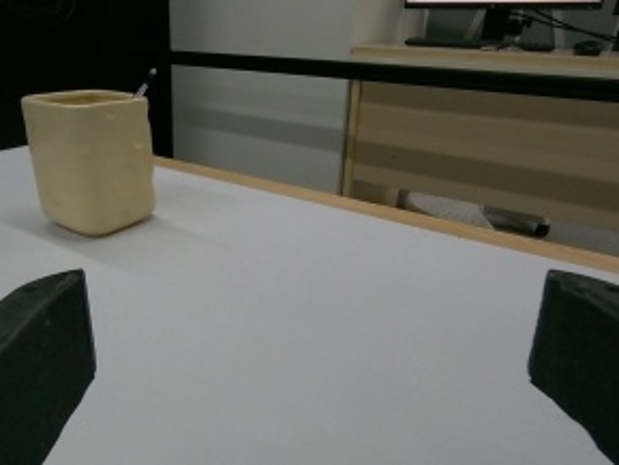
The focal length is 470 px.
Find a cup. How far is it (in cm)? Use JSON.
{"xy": [93, 161], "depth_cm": 36.3}
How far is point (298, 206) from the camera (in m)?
0.482
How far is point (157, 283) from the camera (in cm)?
33.1
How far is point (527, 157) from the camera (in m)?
1.287
